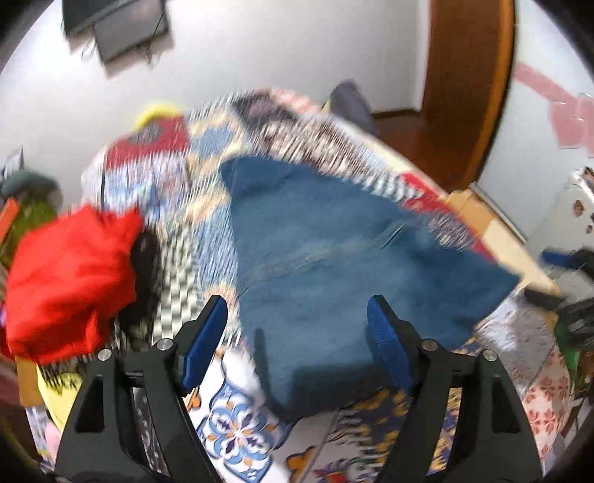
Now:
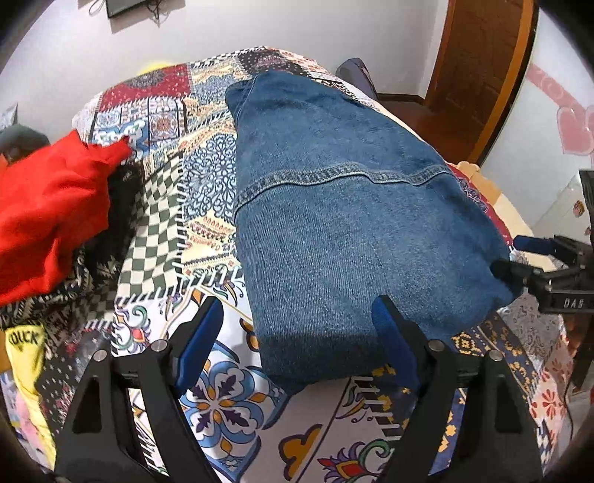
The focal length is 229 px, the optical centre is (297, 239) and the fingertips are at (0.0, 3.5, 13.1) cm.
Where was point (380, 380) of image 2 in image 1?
[361, 413]
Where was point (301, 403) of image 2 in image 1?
[300, 431]
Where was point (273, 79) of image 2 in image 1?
[252, 162]
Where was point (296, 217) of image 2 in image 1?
[279, 302]
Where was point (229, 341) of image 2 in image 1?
[246, 388]
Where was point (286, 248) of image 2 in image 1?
[275, 326]
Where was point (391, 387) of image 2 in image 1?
[370, 418]
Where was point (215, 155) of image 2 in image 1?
[219, 229]
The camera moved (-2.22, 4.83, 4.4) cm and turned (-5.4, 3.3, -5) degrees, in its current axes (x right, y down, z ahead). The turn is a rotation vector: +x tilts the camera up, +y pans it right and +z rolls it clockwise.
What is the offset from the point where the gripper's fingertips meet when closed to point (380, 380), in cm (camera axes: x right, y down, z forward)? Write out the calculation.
In image 1: (361, 413)
Lens distortion: large, but it has little effect on this depth
With the camera's turn undone = (361, 413) rotated by (5.4, -3.3, 5) degrees = (330, 383)
Disparity in x = 330 - 380 = -50 px
Pixels from centre = 330 - 297 = 33 px
Depth = (focal length * move right - pixels from centre * move ahead) / disparity = (229 * (-2.22) - 33 * 4.4) / (-50) = (-508.38 - 145.2) / (-50) = -653.58 / (-50) = 13.1 cm
Right of the camera ≈ 5.9 cm
Down from the camera ≈ 9.9 cm
Offset = (right, down, depth) - fingertips = (5.9, 9.9, 13.1) - (0.0, 3.5, 13.1) = (5.9, 6.4, 0.0) cm
Between the fingers? no
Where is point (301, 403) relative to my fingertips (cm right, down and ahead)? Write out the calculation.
In image 1: (300, 431)
Lens distortion: too large to triangulate
Estimated depth ≈ 11.8 cm
Right of the camera ≈ 0.3 cm
Down from the camera ≈ 10.4 cm
Offset = (right, down, depth) - fingertips = (0.3, 10.4, 11.8) - (0.0, 3.5, 13.1) = (0.3, 6.9, -1.3) cm
Between the fingers? no
